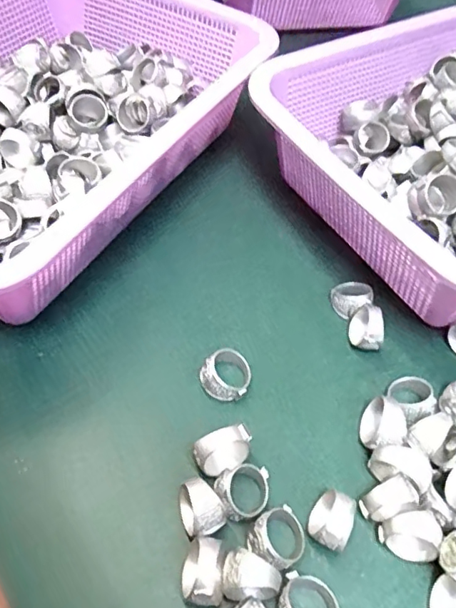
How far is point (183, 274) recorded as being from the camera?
0.34m

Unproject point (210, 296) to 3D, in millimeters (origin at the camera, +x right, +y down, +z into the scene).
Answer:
(-11, -5, 333)

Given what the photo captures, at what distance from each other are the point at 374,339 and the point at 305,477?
0.09m

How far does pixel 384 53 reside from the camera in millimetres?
391

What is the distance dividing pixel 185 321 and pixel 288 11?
363 mm

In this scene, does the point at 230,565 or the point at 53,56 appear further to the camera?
the point at 53,56

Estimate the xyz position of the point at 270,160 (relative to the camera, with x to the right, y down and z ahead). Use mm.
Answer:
(34, -115, 415)

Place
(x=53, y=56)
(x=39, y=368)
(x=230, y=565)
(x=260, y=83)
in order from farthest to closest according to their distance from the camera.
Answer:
1. (x=53, y=56)
2. (x=260, y=83)
3. (x=39, y=368)
4. (x=230, y=565)

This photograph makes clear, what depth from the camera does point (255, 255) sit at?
14.11 inches

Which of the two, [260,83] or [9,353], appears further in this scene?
[260,83]

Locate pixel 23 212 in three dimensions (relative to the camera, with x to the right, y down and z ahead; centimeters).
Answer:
(-12.3, -5.5, 31.3)

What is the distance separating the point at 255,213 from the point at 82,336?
0.15m

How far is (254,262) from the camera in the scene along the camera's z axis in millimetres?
355

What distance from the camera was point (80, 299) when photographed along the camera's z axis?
321mm

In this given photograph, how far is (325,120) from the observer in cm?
39.3

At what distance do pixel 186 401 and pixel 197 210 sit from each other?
5.91 inches

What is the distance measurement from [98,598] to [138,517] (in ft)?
0.12

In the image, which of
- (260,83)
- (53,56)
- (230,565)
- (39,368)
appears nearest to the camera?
(230,565)

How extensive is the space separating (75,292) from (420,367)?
21.3 cm

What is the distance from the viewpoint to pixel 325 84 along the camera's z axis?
14.78 inches

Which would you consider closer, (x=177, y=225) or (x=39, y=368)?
(x=39, y=368)

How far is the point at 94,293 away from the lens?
32.5 centimetres

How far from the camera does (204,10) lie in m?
0.40
